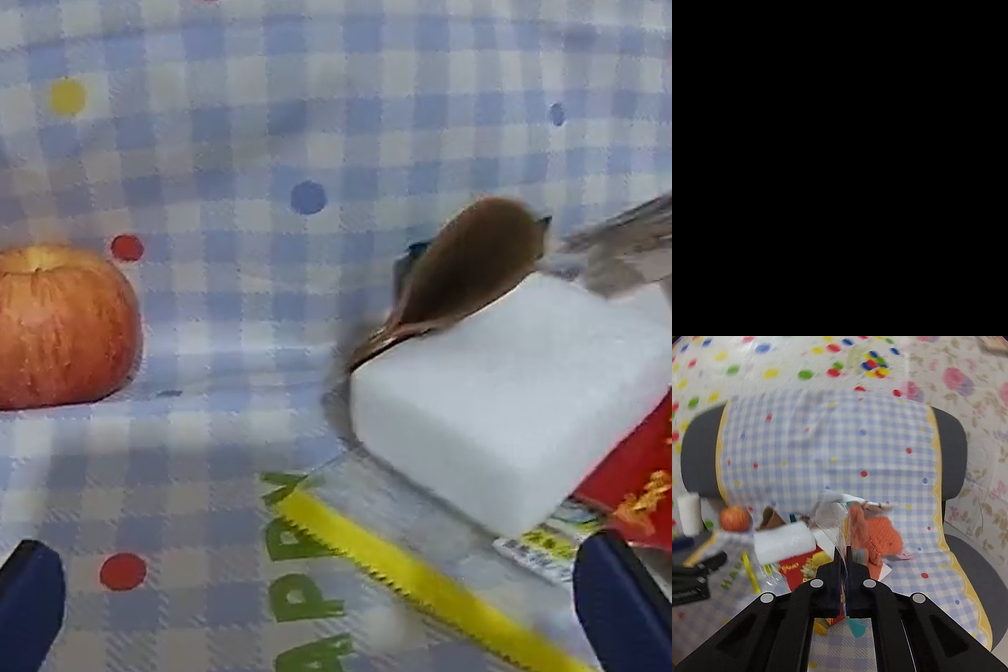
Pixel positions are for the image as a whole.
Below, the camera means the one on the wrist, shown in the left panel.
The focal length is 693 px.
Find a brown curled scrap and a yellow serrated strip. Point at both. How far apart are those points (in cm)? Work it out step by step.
Brown curled scrap: pixel (477, 270), depth ≈ 19.6 cm
Yellow serrated strip: pixel (432, 584), depth ≈ 18.6 cm
Difference across the image ≈ 9.0 cm
Depth difference = 19.6 - 18.6 = 1.0 cm
Total distance = √(difference across the image² + depth difference²) = √(9.0² + 1.0²) = 9.1 cm
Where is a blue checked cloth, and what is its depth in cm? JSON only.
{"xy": [276, 57], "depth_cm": 24.6}
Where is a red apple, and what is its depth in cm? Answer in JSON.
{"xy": [43, 326], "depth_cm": 24.3}
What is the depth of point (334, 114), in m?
0.265
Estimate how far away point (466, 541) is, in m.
0.204
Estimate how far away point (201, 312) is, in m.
0.315
